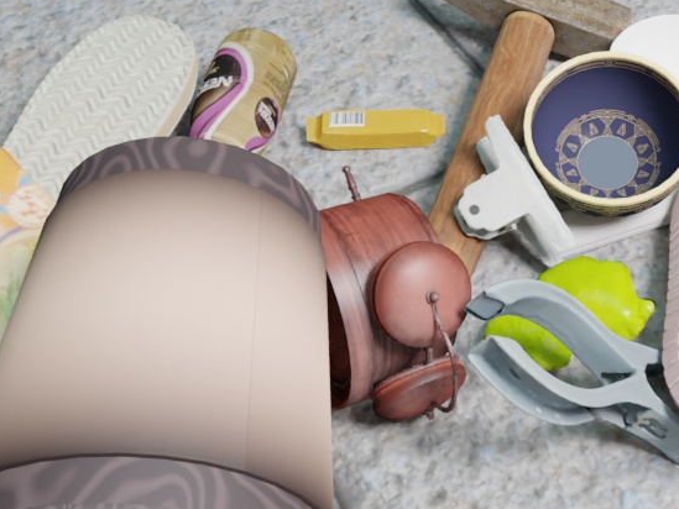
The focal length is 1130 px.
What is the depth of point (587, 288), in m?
0.68
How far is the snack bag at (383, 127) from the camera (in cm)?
81.6
